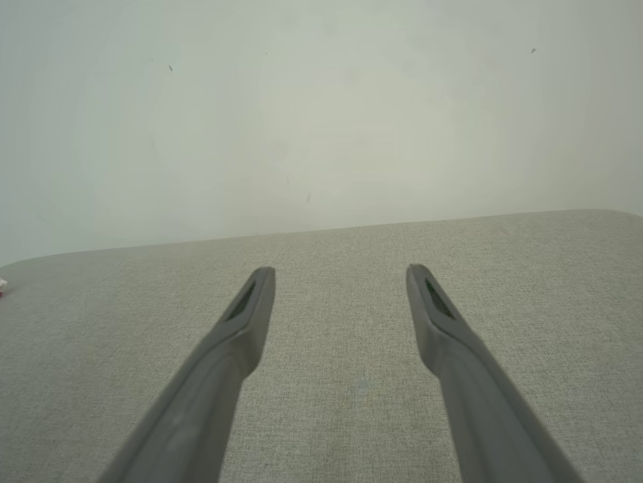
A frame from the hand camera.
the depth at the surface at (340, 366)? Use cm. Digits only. 25.1
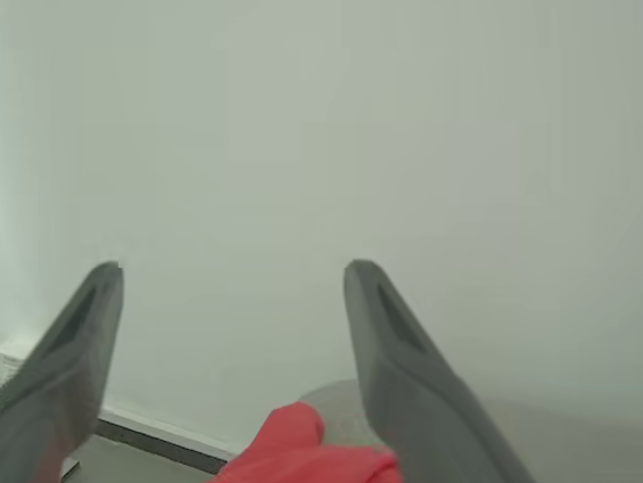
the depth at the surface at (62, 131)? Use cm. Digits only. 70.5
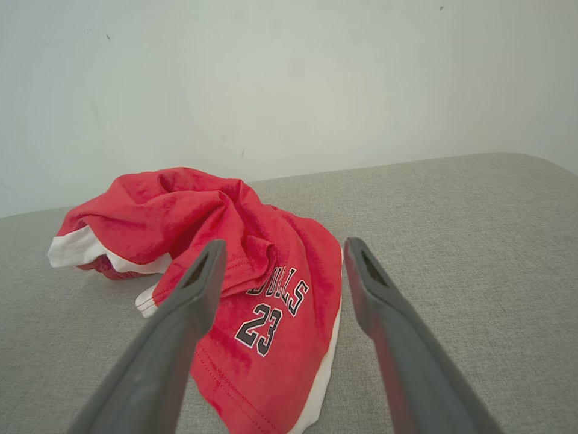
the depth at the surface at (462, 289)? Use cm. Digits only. 23.3
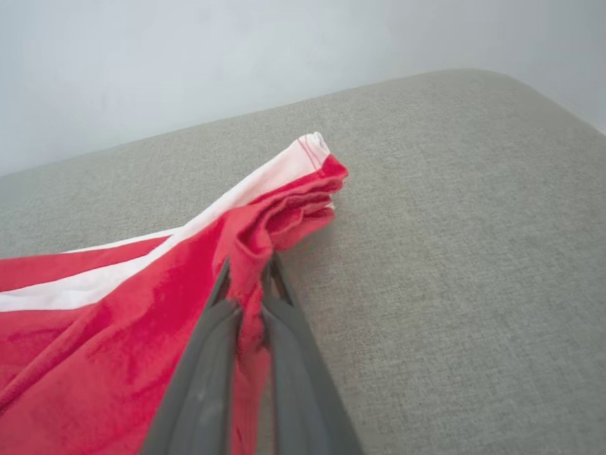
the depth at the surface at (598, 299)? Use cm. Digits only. 16.9
